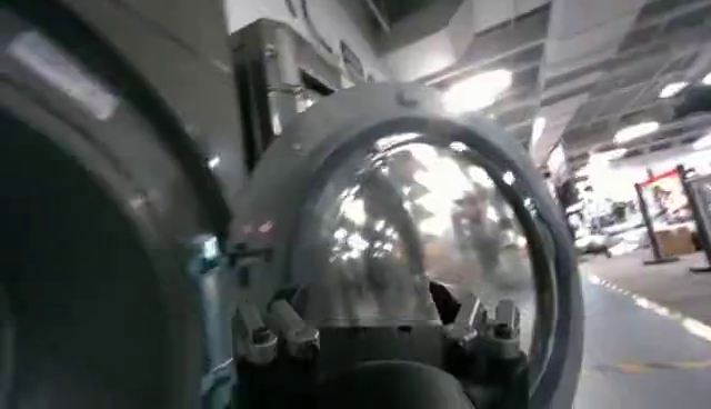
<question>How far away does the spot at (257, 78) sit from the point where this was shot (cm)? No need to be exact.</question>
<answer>58cm</answer>
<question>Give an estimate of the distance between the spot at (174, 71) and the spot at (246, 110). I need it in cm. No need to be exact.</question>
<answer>19cm</answer>
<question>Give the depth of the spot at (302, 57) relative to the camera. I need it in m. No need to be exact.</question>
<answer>0.64m</answer>
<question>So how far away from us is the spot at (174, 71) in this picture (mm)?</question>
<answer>389mm</answer>
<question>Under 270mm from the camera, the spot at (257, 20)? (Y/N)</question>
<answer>N</answer>
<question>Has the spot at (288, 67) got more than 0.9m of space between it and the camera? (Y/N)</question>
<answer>N</answer>
